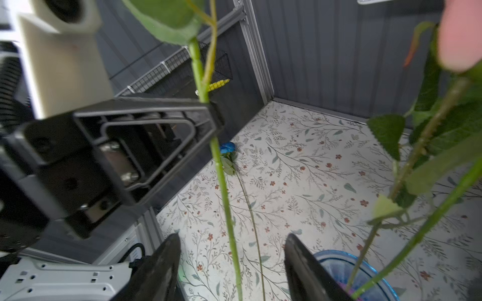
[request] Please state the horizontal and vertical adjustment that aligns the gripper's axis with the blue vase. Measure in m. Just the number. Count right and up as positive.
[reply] 0.133, -0.126
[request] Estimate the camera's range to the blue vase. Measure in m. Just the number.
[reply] 0.210
